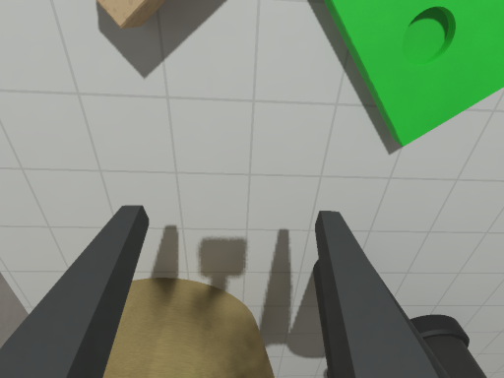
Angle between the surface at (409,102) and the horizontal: 0 degrees
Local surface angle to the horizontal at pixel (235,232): 0 degrees
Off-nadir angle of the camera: 33 degrees
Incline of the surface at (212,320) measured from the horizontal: 76 degrees
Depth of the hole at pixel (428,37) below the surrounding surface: 0.6 centimeters
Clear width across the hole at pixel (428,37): 2.7 centimeters
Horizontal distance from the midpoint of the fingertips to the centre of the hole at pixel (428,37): 12.5 centimeters
